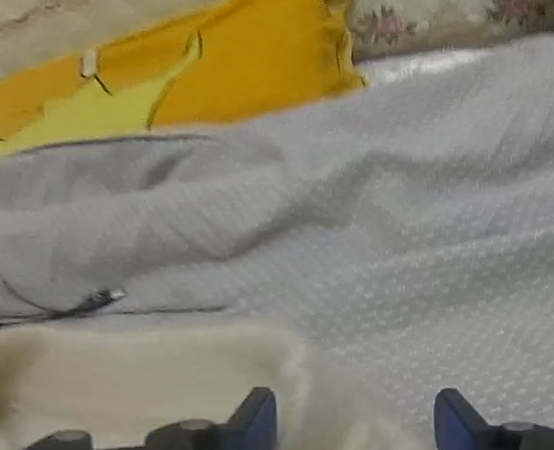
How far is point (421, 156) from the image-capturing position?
11.69 inches

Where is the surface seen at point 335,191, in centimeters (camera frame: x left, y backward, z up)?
(-3.0, -30.3, 1.8)

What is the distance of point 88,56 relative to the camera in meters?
0.632

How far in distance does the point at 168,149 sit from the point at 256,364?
0.242 metres

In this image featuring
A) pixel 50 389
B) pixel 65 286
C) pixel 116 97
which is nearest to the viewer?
pixel 50 389

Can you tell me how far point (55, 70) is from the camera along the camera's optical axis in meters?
0.648

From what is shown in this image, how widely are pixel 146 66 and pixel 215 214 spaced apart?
0.906 ft

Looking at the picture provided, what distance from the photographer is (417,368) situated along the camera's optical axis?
217 mm

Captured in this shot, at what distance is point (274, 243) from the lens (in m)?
0.302

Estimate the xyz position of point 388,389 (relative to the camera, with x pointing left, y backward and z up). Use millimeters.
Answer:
(-42, -212, -63)

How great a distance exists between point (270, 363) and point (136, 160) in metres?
0.249

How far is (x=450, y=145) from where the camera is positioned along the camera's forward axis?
296 mm

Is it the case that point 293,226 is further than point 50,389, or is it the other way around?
point 293,226

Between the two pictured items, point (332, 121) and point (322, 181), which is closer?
point (322, 181)

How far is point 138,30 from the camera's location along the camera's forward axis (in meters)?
0.705

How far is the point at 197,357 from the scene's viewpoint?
0.202 m

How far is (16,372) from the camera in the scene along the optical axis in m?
0.222

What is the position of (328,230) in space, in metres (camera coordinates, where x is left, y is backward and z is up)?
(-0.026, -0.295, -0.003)

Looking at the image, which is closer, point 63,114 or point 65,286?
point 65,286

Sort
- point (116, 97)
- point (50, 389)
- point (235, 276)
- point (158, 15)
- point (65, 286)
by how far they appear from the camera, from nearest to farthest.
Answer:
point (50, 389) → point (235, 276) → point (65, 286) → point (116, 97) → point (158, 15)

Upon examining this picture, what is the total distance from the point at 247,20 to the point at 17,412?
0.436 metres

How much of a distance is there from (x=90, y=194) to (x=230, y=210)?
0.116m

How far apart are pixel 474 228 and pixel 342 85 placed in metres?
0.234
